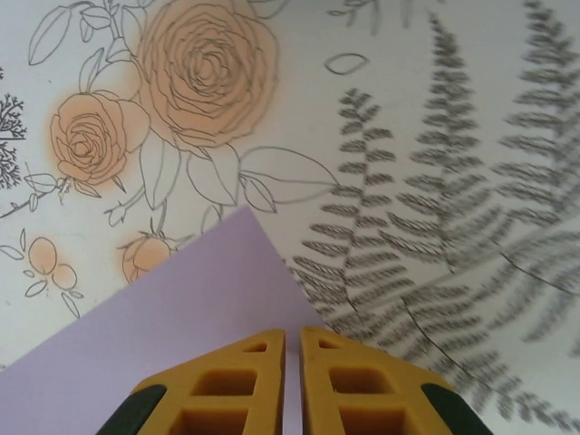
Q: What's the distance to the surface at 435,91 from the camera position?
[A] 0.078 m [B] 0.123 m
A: [A] 0.078 m
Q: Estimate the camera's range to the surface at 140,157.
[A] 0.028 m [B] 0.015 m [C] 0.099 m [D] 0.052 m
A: [C] 0.099 m
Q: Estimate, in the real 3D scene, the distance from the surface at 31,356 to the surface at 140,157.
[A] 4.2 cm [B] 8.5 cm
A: [B] 8.5 cm
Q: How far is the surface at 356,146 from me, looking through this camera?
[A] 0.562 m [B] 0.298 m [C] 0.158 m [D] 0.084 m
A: [D] 0.084 m
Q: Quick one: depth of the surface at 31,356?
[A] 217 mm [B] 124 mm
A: [B] 124 mm
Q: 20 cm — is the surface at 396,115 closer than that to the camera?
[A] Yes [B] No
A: [A] Yes
